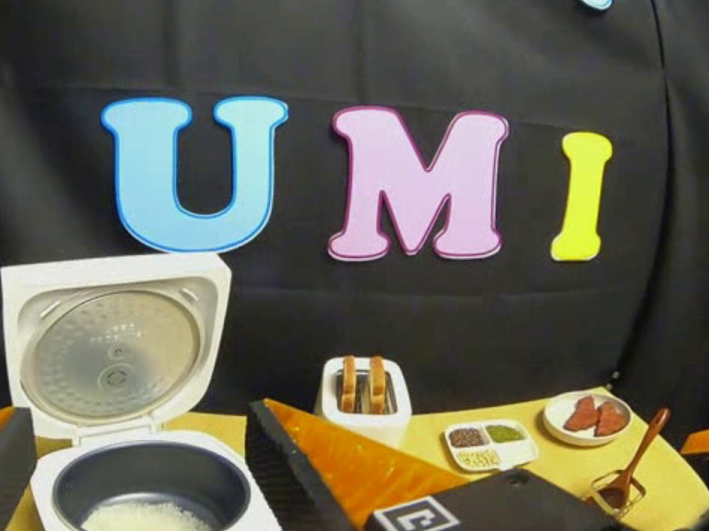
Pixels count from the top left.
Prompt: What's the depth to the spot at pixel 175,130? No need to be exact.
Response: around 75 cm

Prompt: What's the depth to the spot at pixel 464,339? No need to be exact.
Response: around 100 cm

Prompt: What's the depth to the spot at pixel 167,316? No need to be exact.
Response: around 47 cm

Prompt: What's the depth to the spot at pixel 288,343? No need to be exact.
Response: around 90 cm

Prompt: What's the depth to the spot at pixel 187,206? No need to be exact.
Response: around 79 cm

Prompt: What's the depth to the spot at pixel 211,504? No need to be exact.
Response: around 50 cm

